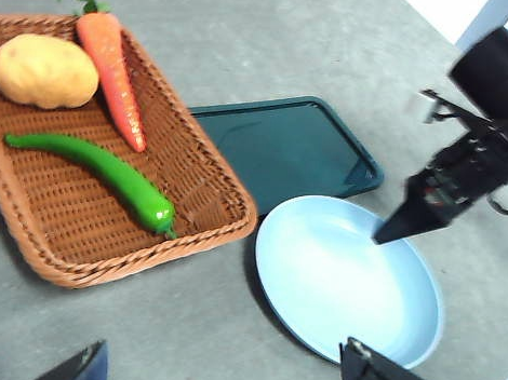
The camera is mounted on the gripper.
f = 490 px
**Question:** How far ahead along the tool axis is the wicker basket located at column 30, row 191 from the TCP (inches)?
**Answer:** 11.4 inches.

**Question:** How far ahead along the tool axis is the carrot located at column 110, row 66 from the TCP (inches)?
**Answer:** 15.4 inches.

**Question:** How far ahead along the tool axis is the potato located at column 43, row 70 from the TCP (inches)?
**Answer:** 13.6 inches.

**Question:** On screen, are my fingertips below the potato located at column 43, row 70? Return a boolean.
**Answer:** True.

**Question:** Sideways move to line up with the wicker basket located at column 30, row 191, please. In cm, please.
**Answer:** Left 16.3 centimeters.

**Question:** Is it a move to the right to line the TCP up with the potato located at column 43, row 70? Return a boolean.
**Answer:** False

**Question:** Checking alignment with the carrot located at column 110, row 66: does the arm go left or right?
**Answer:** Left.

